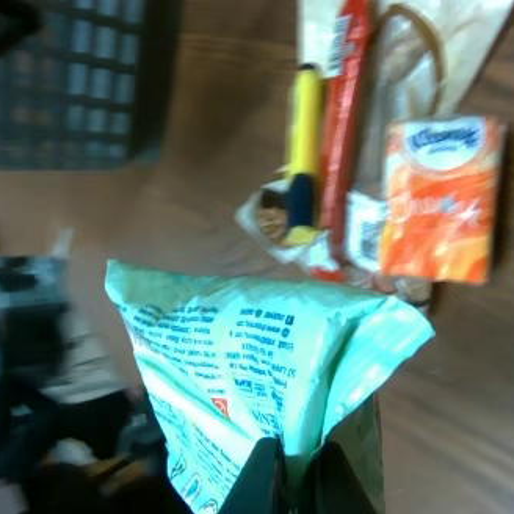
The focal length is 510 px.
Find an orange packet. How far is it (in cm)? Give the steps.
Position in the image: (444, 149)
Endpoints: (432, 279), (447, 119)
Size in pixels = sqrt((447 - 432)^2 + (279 - 119)^2) = 161 px
Actual size: about 7.3 cm
Depth = focal length * actual size / size in pixels = 510 * 7.3 / 161 = 23.1 cm
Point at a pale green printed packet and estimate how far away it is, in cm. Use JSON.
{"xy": [267, 353], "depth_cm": 10.1}
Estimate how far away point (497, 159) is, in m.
0.226
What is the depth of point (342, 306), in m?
0.096
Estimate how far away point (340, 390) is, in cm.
9.2
